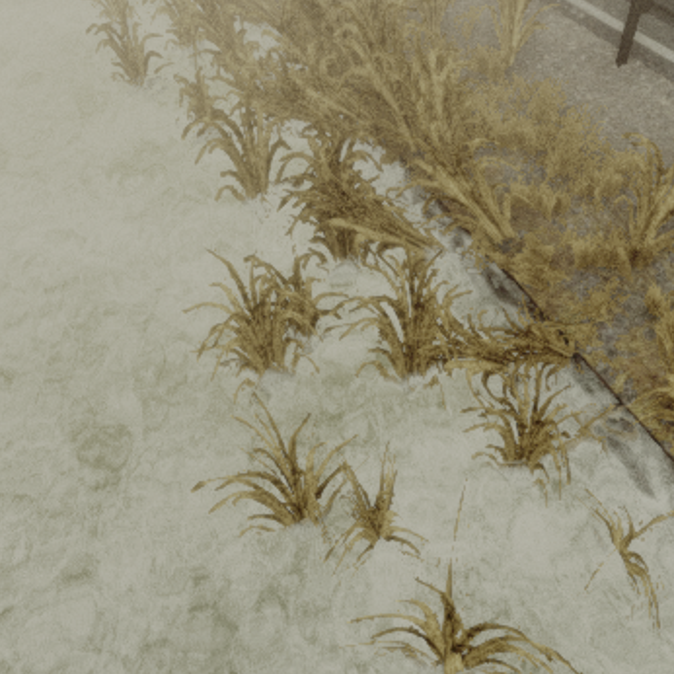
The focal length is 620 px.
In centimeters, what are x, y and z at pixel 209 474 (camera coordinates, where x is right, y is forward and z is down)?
(-102, 549, 107)

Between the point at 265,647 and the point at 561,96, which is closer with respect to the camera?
the point at 265,647

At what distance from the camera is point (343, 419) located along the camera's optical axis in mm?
5643

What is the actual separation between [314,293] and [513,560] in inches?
120

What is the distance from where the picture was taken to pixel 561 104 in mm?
6454

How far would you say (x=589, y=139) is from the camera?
5.82 m

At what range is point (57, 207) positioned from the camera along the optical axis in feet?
25.0

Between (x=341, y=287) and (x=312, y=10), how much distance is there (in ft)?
10.5

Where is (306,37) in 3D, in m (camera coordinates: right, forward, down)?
(-0.35, 6.96, -3.57)

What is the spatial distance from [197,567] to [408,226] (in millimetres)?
3160

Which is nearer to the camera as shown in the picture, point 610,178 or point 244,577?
point 244,577

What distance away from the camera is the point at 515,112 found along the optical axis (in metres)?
6.62

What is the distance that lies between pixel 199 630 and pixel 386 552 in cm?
141

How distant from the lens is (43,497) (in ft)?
18.1

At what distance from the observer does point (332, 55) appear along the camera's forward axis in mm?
6324

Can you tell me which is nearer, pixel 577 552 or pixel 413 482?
pixel 577 552

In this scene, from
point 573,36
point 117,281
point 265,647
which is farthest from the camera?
point 573,36

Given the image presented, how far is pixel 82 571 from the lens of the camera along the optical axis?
5.16m

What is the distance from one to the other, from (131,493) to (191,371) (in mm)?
1167

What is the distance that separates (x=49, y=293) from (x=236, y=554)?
11.6 feet

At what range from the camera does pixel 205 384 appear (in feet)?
19.6

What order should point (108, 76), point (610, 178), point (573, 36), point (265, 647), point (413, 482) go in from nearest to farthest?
point (265, 647)
point (413, 482)
point (610, 178)
point (573, 36)
point (108, 76)

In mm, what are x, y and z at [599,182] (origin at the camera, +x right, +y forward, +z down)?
(2534, 5677, -1502)
